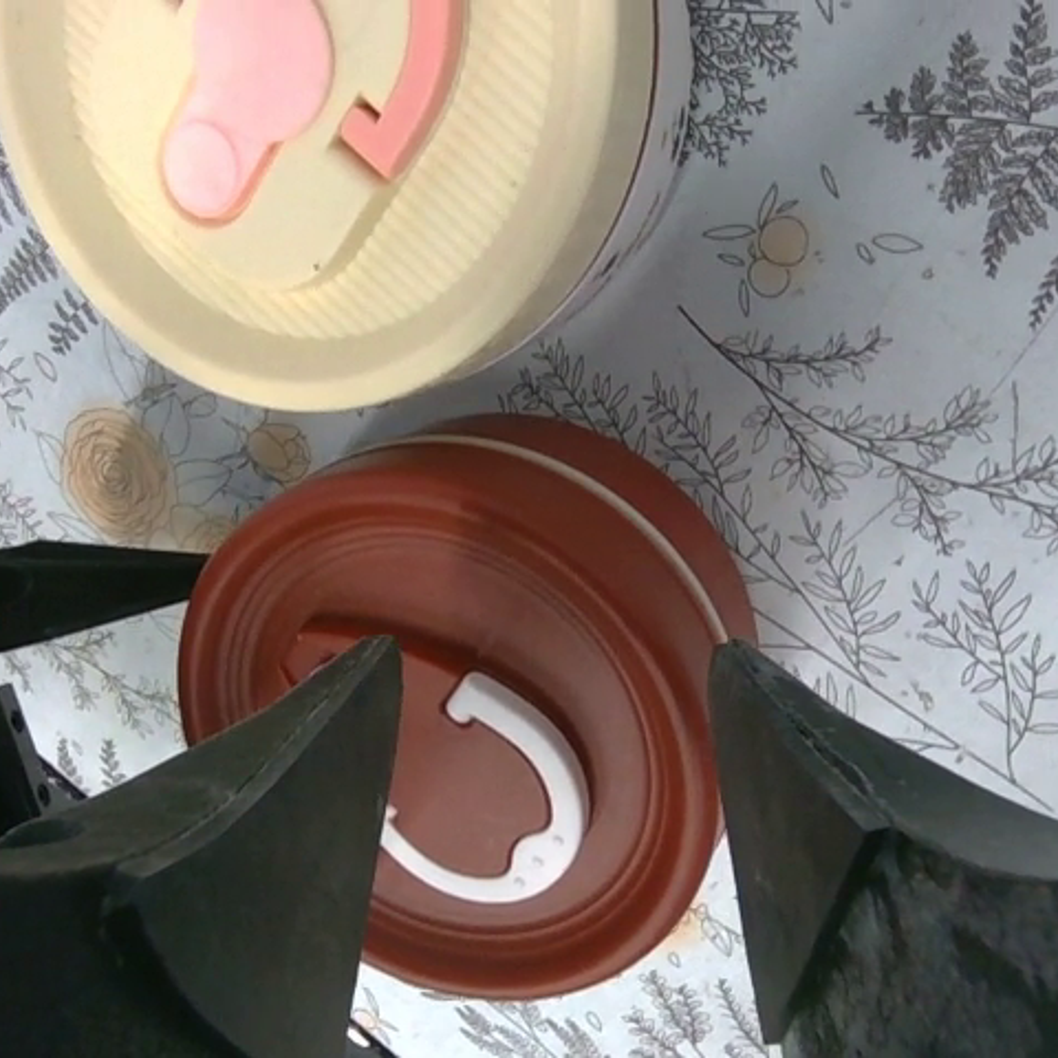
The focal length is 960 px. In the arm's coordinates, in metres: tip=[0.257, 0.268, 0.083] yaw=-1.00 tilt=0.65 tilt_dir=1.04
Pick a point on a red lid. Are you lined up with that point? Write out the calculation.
Red lid: pixel (538, 567)
Spot straight below the gripper: (583, 620)
Error right in the picture ≈ -0.008 m
Error up in the picture ≈ 0.008 m
Picture right, in the arm's axes = (cos(yaw), sin(yaw)) = (cos(-1.00), sin(-1.00)) = (0.540, -0.841)
Picture up, in the arm's axes = (-sin(yaw), cos(yaw)) = (0.841, 0.540)
Move = error right × picture right + error up × picture up = -0.008 × (0.540, -0.841) + 0.008 × (0.841, 0.540) = (0.002, 0.011) m
Target = tip + move = (0.257, 0.268) + (0.002, 0.011) = (0.259, 0.279) m
Length of the move = √(0.002² + 0.011²) = 0.011 m
Lined up (within 0.02 m)? 0.011 < 0.02, so yes
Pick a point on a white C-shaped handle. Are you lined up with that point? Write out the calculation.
White C-shaped handle: pixel (488, 704)
Spot straight below the gripper: (583, 620)
Error right in the picture ≈ -0.016 m
Error up in the picture ≈ -0.017 m
Picture right, in the arm's axes = (cos(yaw), sin(yaw)) = (cos(-1.00), sin(-1.00)) = (0.540, -0.841)
Picture up, in the arm's axes = (-sin(yaw), cos(yaw)) = (0.841, 0.540)
Move = error right × picture right + error up × picture up = -0.016 × (0.540, -0.841) + (-0.017) × (0.841, 0.540) = (-0.023, 0.004) m
Target = tip + move = (0.257, 0.268) + (-0.023, 0.004) = (0.234, 0.272) m
Length of the move = √((-0.023)² + 0.004²) = 0.023 m
Lined up (within 0.02 m)? 0.023 ≥ 0.02, so no
